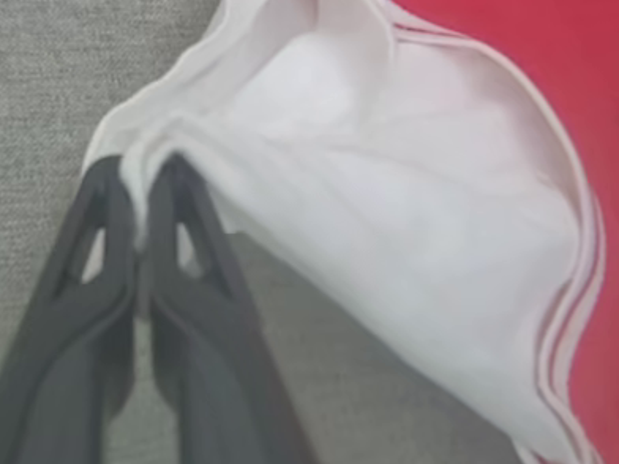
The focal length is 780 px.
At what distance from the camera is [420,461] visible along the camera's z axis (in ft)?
0.594

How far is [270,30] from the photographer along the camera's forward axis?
16.6 centimetres

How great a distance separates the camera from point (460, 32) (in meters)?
0.200

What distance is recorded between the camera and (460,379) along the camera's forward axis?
0.564 ft

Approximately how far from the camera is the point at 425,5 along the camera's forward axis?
0.199m

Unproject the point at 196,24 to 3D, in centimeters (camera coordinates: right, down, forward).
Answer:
(-2.6, -4.9, 17.6)

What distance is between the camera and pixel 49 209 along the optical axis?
0.154 metres

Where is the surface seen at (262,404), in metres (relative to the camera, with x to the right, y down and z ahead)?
(-0.004, 0.015, 0.071)

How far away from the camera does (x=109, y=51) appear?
16.5 centimetres

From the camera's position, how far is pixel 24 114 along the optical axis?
15.5 cm
